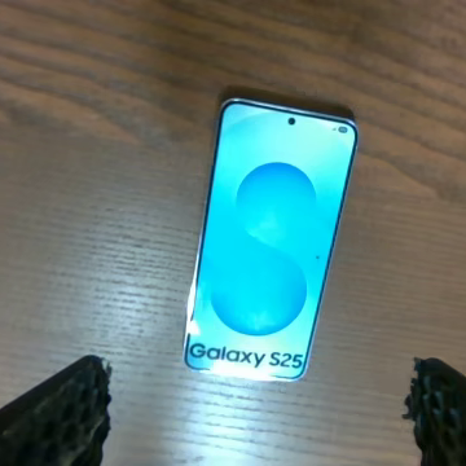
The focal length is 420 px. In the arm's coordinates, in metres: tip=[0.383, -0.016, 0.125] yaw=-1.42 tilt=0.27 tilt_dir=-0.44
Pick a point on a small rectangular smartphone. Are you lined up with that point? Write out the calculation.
Small rectangular smartphone: pixel (285, 144)
Where the gripper would land: (218, 244)
Gap right in the picture ≈ 0.032 m
Gap up in the picture ≈ 0.051 m
Picture right, in the arm's axes = (cos(yaw), sin(yaw)) = (cos(-1.42), sin(-1.42)) = (0.150, -0.989)
Picture up, in the arm's axes = (-sin(yaw), cos(yaw)) = (0.989, 0.150)
Move = gap right * picture right + gap up * picture up = 0.032 * (0.150, -0.989) + 0.051 * (0.989, 0.150) = (0.055, -0.024) m
Goal = tip + move = (0.383, -0.016) + (0.055, -0.024) = (0.438, -0.040) m
Length of the move = sqrt(0.055^2 + (-0.024)^2) = 0.060 m
Lined up (within 0.02 m)? 0.060 >= 0.02, so no
